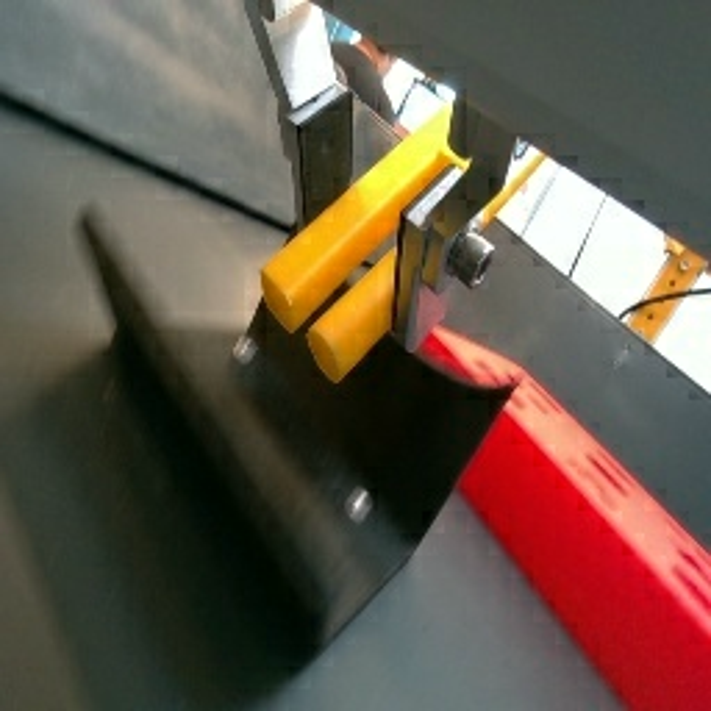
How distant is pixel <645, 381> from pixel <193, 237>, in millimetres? Roughly 515 mm.
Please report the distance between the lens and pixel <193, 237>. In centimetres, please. Roughly 29.4 cm.
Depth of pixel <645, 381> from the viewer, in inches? Roughly 20.1 in.
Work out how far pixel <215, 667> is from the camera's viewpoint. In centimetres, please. Roughly 10.7 cm.
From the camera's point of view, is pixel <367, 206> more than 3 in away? Yes.
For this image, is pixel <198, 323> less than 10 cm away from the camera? No.
